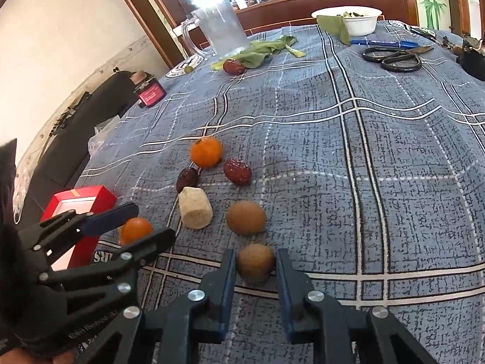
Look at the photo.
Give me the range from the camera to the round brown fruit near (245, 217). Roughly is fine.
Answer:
That's 132 millimetres.
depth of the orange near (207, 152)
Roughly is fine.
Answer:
The camera is 185 millimetres from the orange near (207, 152).
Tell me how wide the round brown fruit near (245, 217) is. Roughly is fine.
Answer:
Maybe 26 millimetres.
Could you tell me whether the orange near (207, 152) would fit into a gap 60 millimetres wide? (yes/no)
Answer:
yes
